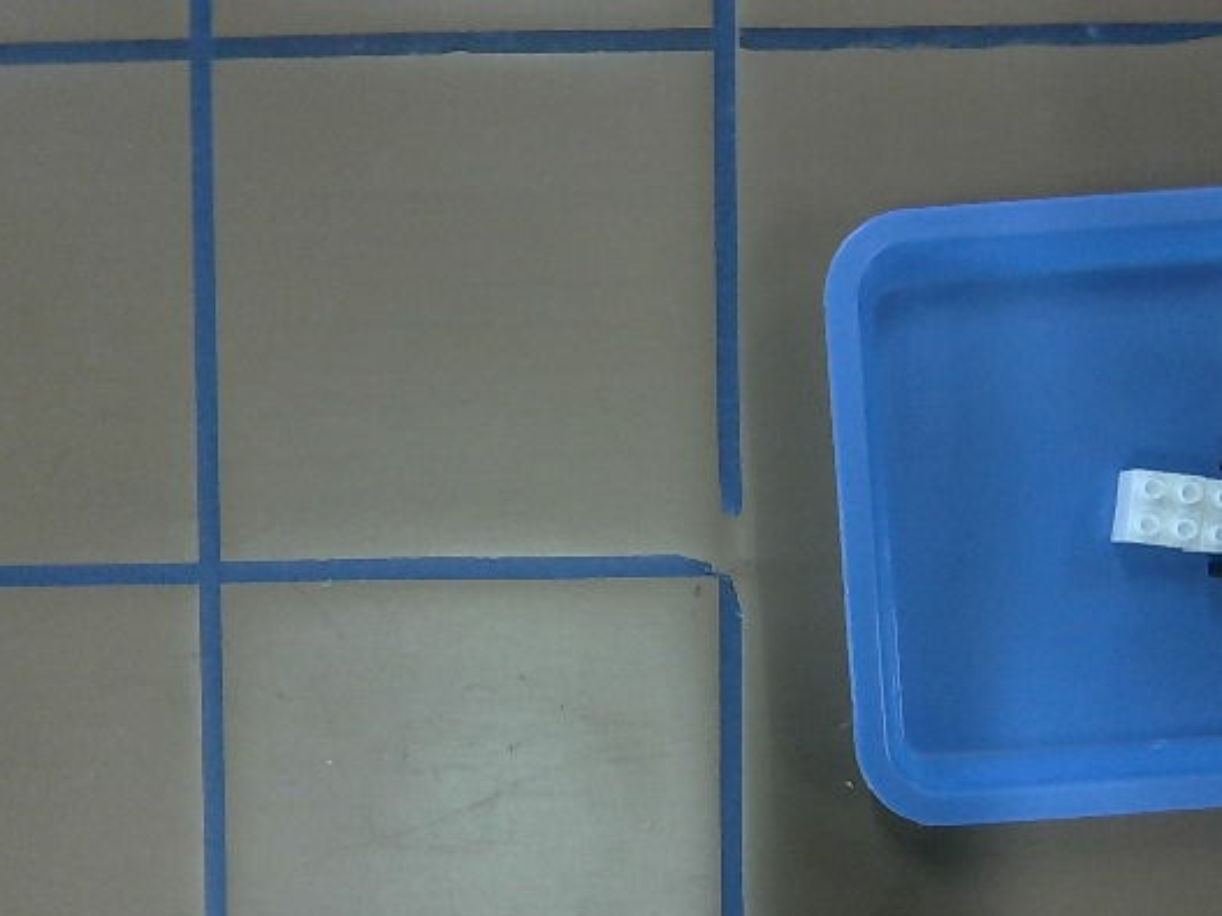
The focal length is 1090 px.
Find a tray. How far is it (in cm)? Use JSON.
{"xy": [1023, 349], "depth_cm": 47.5}
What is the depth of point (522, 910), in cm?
49.6
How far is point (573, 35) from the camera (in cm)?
46.4
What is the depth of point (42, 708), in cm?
49.3
